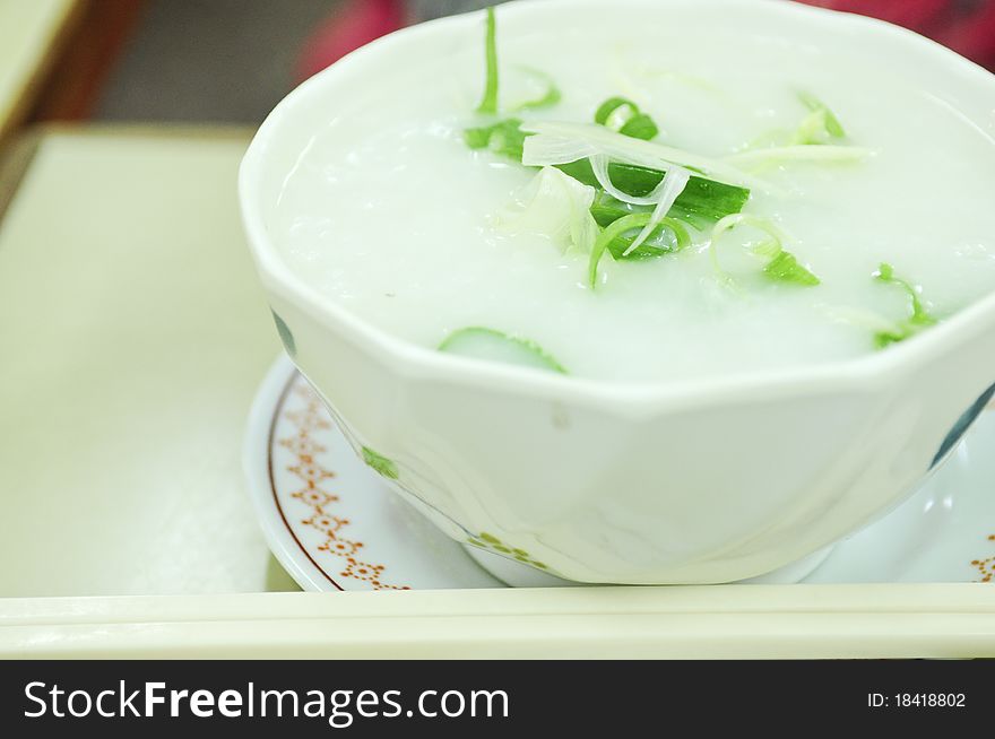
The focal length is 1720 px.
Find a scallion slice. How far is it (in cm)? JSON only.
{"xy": [499, 348], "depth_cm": 24.6}
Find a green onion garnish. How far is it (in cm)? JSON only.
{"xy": [646, 180], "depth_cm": 27.7}
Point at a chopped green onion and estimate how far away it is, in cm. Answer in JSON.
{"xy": [619, 150], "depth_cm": 27.7}
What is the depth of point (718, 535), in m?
0.24
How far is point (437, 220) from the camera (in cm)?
27.8
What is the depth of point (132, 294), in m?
0.37
